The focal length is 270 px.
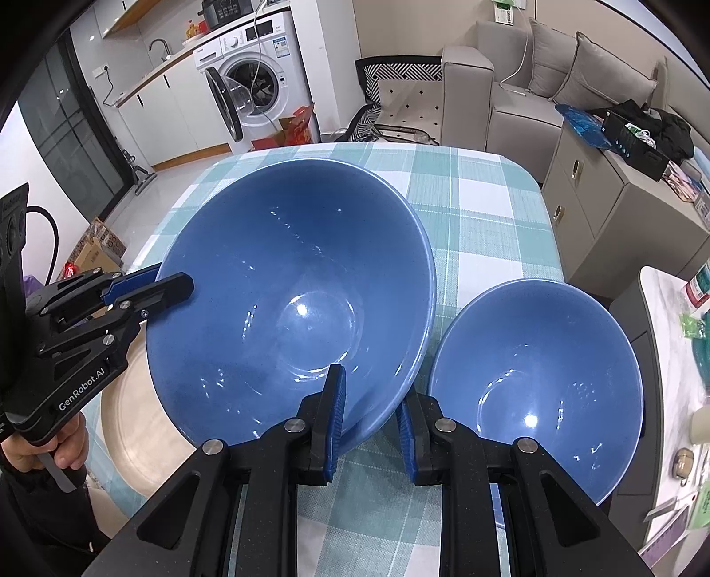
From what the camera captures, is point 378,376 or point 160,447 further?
point 160,447

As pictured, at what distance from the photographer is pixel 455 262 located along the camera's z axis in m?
0.277

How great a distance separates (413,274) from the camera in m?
0.120

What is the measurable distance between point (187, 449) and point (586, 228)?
811 mm

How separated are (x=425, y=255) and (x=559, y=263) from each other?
0.255 m

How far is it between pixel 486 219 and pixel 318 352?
0.858ft

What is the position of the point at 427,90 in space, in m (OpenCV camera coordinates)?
(0.363, -1.318, 1.240)

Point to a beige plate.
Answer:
(133, 422)

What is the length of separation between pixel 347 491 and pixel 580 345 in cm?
21.6

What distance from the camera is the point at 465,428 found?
0.071 meters

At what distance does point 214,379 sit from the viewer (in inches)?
5.69

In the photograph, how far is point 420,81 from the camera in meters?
1.193

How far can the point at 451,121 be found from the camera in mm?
806

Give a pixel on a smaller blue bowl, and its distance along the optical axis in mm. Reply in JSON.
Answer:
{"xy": [537, 382], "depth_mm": 182}

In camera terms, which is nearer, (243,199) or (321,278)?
(243,199)

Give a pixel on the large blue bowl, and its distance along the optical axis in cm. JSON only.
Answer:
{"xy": [293, 306], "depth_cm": 18.9}

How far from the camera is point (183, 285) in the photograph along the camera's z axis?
5.25 inches

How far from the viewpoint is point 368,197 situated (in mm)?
134

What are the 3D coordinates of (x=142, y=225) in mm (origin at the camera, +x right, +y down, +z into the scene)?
(-1474, -533, 1255)

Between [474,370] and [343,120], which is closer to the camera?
[474,370]

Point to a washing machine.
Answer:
(262, 76)
